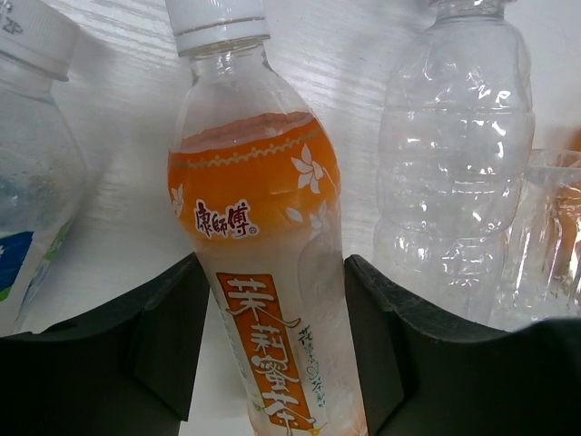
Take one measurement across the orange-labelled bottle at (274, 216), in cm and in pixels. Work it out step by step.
True span ≈ 5.4 cm
Edges: (183, 226), (340, 210)
Span in the image = √((340 − 183)² + (226 − 210)²) = 158 px
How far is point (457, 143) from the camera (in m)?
0.158
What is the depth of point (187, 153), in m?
0.109
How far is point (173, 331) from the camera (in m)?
0.097
